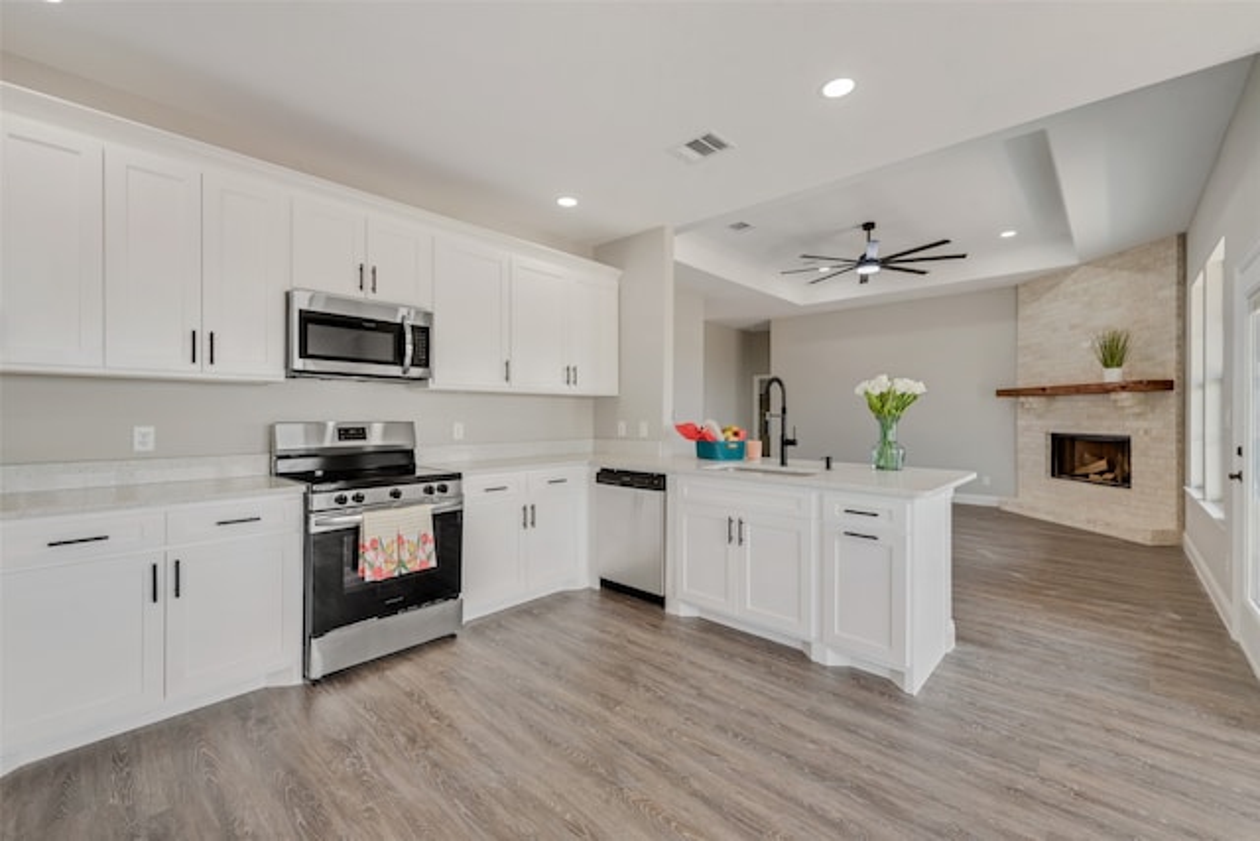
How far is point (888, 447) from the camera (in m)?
3.248
